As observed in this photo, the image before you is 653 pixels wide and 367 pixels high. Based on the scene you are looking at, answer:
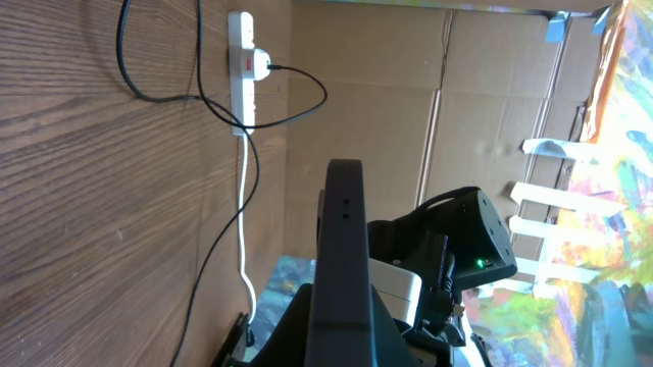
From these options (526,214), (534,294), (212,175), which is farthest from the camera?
(534,294)

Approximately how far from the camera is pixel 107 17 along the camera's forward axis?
0.293 meters

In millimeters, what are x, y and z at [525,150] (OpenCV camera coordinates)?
(579, -99, 963)

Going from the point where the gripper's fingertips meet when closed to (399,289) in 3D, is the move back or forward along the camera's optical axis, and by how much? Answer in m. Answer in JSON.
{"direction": "forward", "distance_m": 0.058}

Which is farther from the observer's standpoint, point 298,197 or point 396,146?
point 298,197

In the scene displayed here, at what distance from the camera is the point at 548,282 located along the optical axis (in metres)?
1.067

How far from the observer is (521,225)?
3.366 ft

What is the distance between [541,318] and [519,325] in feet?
0.235

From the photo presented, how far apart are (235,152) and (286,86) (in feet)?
1.338

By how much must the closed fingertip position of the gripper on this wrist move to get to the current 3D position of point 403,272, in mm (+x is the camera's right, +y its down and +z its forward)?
(37, 8, 62)

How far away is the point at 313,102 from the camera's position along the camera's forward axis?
100.3 centimetres

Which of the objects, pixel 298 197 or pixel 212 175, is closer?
pixel 212 175

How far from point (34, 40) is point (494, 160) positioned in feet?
3.376

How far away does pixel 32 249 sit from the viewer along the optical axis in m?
0.244

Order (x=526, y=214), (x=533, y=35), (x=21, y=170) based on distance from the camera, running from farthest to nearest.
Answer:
(x=526, y=214)
(x=533, y=35)
(x=21, y=170)

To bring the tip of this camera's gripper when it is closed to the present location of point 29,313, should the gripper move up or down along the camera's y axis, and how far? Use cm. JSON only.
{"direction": "down", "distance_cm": 6.3}

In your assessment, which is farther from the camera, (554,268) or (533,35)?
(554,268)

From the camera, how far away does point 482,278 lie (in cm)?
24.3

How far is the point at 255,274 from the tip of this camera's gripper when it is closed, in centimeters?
79.6

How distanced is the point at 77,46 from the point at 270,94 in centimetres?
56.4

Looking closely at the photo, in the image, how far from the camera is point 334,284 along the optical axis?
7.1cm

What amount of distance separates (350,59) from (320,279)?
3.173 ft

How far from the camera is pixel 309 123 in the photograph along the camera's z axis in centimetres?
102.1

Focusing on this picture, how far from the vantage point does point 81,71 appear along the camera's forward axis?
27.1 cm

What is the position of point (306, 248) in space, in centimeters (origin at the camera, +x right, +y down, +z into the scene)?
(-7.3, 22.0, 114.6)

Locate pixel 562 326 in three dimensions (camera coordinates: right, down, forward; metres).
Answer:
(0.789, 0.478, 1.102)

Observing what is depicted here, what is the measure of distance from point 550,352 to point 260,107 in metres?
1.249
